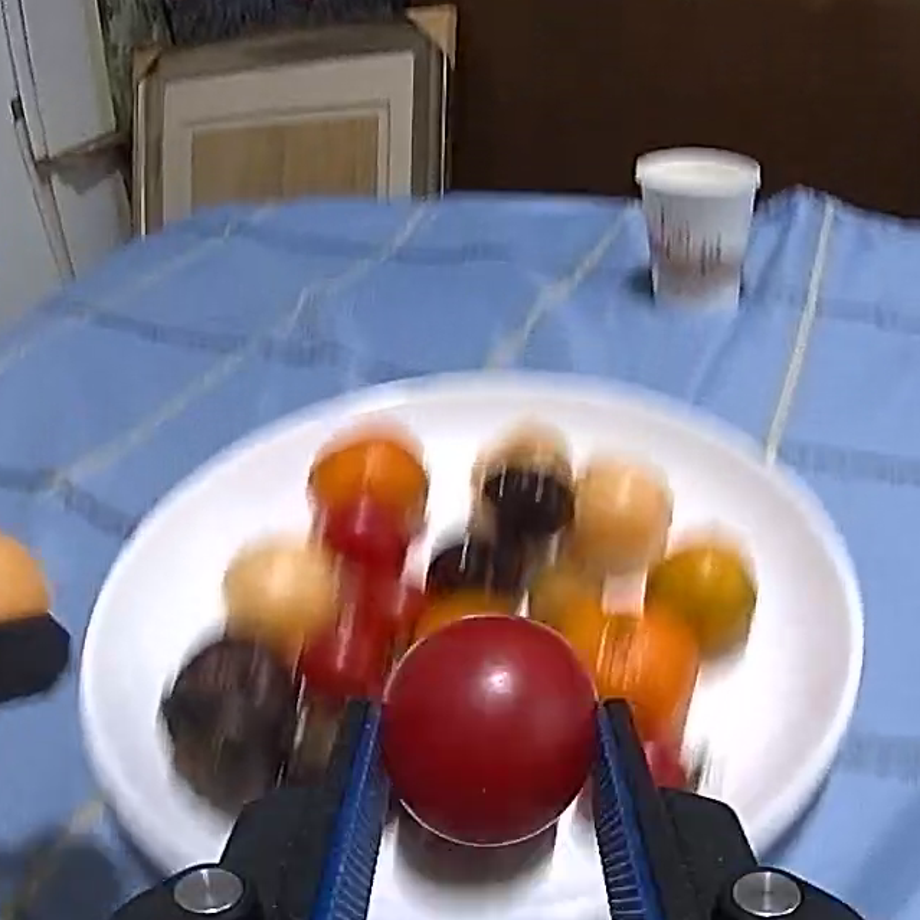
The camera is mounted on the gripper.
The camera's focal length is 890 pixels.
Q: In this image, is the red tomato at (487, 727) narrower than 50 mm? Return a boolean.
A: true
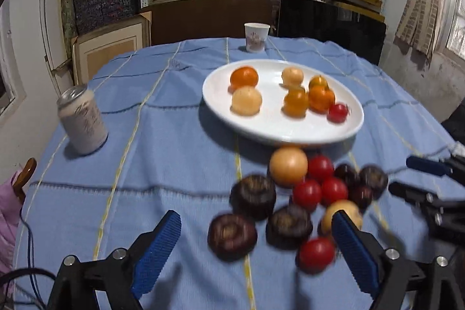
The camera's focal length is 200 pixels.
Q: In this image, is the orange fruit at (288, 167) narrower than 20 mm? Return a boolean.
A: false
